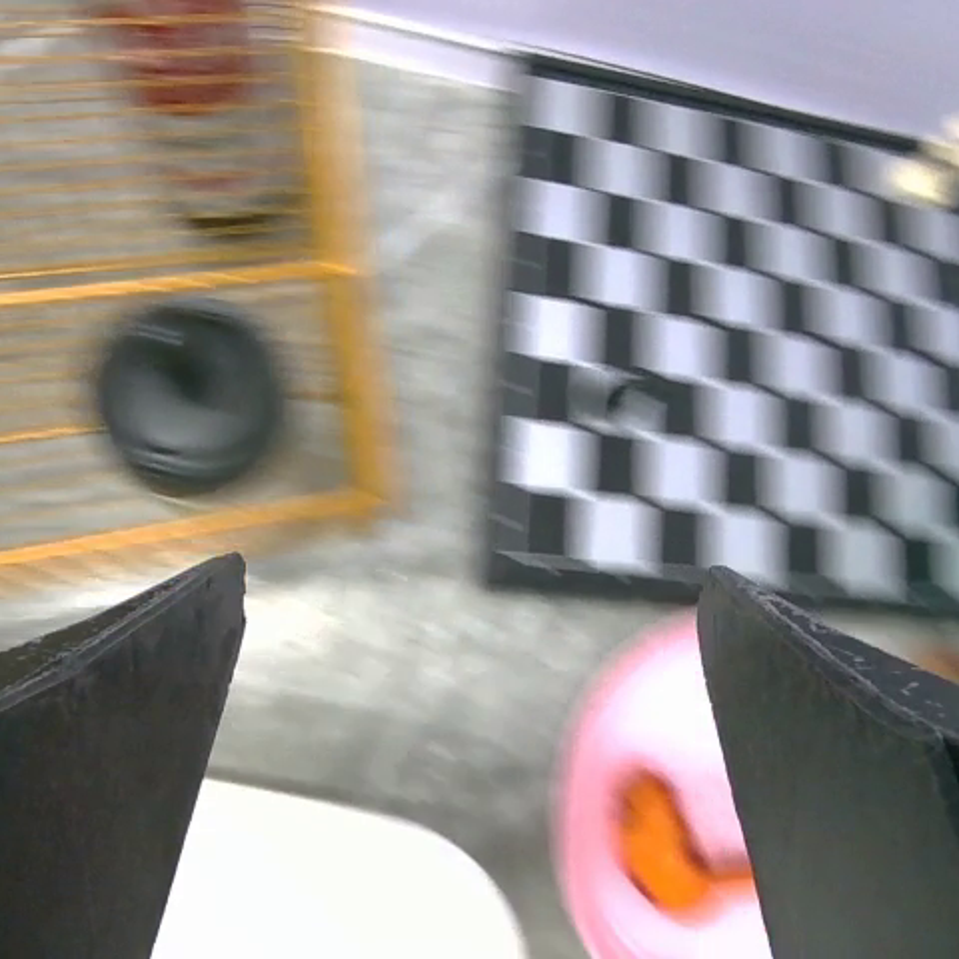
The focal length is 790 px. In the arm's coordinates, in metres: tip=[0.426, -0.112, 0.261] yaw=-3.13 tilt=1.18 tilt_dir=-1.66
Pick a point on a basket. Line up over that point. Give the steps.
Basket: pixel (104, 300)
Going straight down, the gripper lands at: (372, 658)
Error right in the image ≈ -0.144 m
Error up in the image ≈ 0.172 m
Image right, in the arm's axes = (cos(yaw), sin(yaw)) = (cos(-3.13), sin(-3.13)) = (-1.000, -0.012)
Image up, in the arm's axes = (-sin(yaw), cos(yaw)) = (0.012, -1.000)
Move = error right × image right + error up × image up = -0.144 × (-1.000, -0.012) + 0.172 × (0.012, -1.000) = (0.146, -0.170) m
New position = tip + move = (0.426, -0.112) + (0.146, -0.170) = (0.572, -0.282) m
Distance to move = √(0.146² + (-0.170)²) = 0.224 m
Lined up before the move (within 0.02 m)? 0.224 ≥ 0.02, so no
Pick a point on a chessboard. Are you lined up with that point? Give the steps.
Chessboard: pixel (764, 430)
Going straight down, the gripper lands at: (372, 658)
Error right in the image ≈ 0.203 m
Error up in the image ≈ 0.126 m
Image right, in the arm's axes = (cos(yaw), sin(yaw)) = (cos(-3.13), sin(-3.13)) = (-1.000, -0.012)
Image up, in the arm's axes = (-sin(yaw), cos(yaw)) = (0.012, -1.000)
Move = error right × image right + error up × image up = 0.203 × (-1.000, -0.012) + 0.126 × (0.012, -1.000) = (-0.201, -0.128) m
New position = tip + move = (0.426, -0.112) + (-0.201, -0.128) = (0.225, -0.240) m
Distance to move = √((-0.201)² + (-0.128)²) = 0.238 m
Lined up (within 0.02 m)? 0.238 ≥ 0.02, so no
